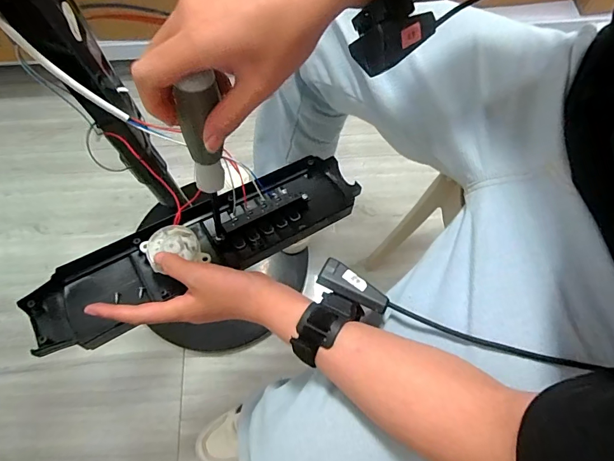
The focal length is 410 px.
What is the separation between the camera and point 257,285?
37.2cm

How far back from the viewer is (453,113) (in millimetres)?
447

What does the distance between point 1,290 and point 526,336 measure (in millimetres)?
1155

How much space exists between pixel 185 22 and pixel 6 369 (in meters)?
0.99

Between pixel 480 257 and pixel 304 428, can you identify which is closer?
pixel 304 428

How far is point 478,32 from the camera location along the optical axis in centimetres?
46.0

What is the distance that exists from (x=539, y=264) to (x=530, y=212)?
5.0 centimetres

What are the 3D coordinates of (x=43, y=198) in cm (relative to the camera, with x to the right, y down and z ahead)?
(-69.7, -8.6, 107.5)

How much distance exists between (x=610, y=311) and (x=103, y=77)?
19.71 inches

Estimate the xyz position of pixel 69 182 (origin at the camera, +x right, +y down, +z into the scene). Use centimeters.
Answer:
(-64.0, -12.8, 109.7)

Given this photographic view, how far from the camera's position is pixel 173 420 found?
854mm

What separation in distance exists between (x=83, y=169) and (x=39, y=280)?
12.23 inches

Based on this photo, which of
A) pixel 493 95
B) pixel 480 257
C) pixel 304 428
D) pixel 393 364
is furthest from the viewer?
pixel 493 95

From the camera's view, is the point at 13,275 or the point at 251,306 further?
the point at 13,275

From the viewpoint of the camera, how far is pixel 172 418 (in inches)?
33.67

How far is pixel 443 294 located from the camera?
394mm

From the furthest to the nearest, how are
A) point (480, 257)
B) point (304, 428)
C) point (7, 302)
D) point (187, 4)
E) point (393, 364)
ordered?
point (7, 302), point (480, 257), point (304, 428), point (393, 364), point (187, 4)

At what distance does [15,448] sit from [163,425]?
0.31 m

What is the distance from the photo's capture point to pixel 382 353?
0.33 m

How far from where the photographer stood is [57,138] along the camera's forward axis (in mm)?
1155

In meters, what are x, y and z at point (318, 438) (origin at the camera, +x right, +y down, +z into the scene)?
(0.010, 0.178, 0.348)

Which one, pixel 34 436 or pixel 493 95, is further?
pixel 34 436

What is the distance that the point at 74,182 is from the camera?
1095 mm
